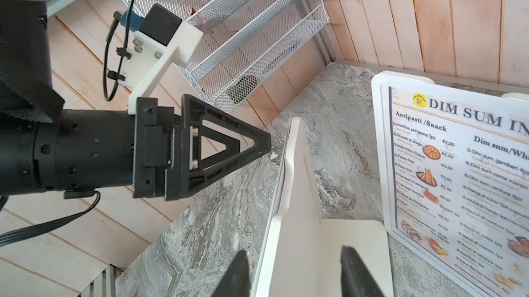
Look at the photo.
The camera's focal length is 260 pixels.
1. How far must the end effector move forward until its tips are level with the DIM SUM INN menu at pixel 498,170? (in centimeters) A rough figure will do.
10
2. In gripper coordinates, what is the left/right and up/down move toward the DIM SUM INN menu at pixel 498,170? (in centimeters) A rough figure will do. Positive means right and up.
(15, -4)
